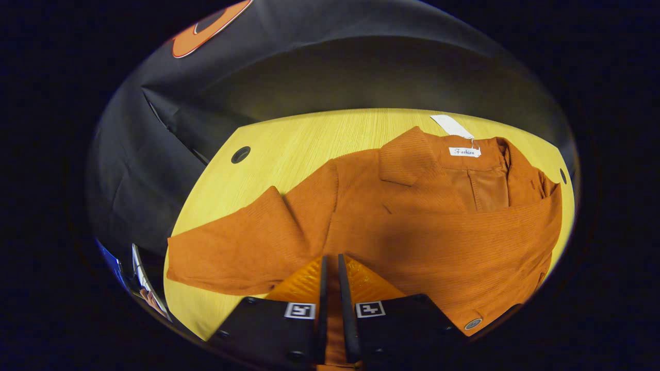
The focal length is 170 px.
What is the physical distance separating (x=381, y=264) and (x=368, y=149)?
0.608 feet

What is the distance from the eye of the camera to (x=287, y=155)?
28.7 centimetres

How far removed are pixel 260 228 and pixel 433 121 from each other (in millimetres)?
356

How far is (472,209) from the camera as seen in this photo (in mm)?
135

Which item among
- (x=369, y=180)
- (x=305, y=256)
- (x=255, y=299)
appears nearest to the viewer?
(x=255, y=299)

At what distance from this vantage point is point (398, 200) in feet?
0.56

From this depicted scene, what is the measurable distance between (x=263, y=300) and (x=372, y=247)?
0.12 meters

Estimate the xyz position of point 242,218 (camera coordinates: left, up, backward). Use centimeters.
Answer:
(13.5, -5.0, -22.4)

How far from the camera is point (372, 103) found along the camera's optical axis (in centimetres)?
29.1

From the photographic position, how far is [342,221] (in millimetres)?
177

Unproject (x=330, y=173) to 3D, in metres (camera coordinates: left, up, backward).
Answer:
(0.001, 0.023, -0.220)

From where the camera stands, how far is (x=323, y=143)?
0.915ft

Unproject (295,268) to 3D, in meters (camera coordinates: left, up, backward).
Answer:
(0.038, -0.095, -0.156)

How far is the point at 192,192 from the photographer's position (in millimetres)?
334

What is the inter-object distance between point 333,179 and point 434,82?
269mm

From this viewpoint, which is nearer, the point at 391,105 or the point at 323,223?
the point at 323,223

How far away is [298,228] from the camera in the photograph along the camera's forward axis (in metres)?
0.19

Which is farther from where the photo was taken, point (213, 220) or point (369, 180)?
point (213, 220)

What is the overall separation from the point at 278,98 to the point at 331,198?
0.28m

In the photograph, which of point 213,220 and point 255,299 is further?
point 213,220

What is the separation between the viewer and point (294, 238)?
0.18m

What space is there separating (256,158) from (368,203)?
9.83 inches

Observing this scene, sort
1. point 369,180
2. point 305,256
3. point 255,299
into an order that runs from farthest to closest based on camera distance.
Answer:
point 369,180
point 305,256
point 255,299
